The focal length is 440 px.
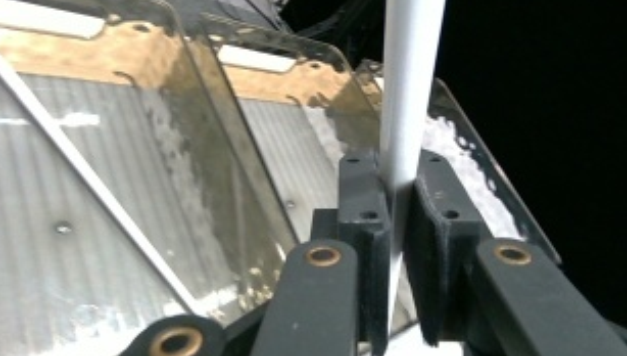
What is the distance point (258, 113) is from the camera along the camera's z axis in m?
0.426

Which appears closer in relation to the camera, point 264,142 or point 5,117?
point 5,117

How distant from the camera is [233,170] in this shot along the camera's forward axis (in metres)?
0.276

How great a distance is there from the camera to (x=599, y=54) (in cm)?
103.8

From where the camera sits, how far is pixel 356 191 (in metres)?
0.091

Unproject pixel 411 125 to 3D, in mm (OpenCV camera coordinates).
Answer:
(18, -10, 82)

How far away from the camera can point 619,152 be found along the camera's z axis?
40.24 inches

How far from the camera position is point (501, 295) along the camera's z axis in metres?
0.060

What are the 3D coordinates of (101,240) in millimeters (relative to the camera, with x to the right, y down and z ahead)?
(-123, 36, 273)

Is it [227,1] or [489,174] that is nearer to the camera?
[489,174]

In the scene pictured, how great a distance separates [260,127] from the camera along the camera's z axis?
1.361 feet

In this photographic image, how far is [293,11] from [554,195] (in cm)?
113.3

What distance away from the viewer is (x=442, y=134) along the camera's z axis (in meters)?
0.551

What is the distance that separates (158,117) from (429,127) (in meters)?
0.350

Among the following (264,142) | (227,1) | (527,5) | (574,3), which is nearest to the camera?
(264,142)

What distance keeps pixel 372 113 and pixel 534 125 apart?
0.925 metres

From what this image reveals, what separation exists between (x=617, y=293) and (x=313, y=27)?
1.259m

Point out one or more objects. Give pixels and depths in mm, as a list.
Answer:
- white chopstick (417, 52): 70 mm
